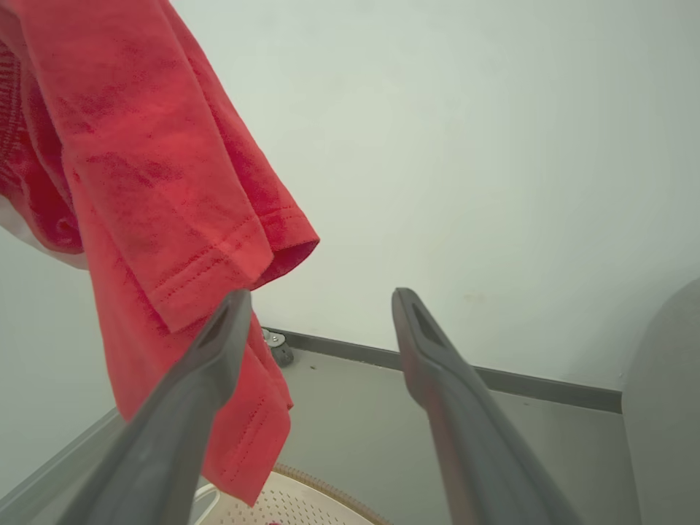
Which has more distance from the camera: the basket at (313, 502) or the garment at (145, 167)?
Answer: the basket
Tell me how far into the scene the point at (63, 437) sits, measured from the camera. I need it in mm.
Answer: 645 millimetres, roughly.
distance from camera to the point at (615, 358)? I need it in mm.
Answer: Roughly 602 millimetres.
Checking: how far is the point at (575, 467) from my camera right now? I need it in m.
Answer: Roughly 0.557 metres from the viewpoint.
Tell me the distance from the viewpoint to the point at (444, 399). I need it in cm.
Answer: Around 7.2 centimetres.
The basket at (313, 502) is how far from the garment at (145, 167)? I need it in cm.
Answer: roughly 47.9 centimetres
